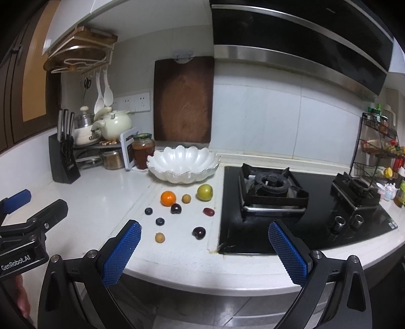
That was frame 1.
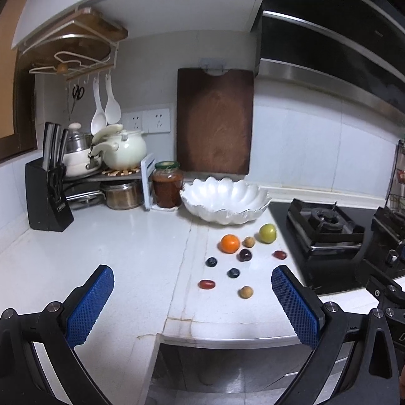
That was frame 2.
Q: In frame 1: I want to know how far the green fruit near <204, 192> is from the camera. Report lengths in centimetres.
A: 44.1 cm
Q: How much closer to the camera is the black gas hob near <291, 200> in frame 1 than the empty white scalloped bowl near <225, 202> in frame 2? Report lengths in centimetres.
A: 28.5 cm
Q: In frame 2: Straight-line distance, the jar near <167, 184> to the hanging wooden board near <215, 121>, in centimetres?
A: 27.8 cm
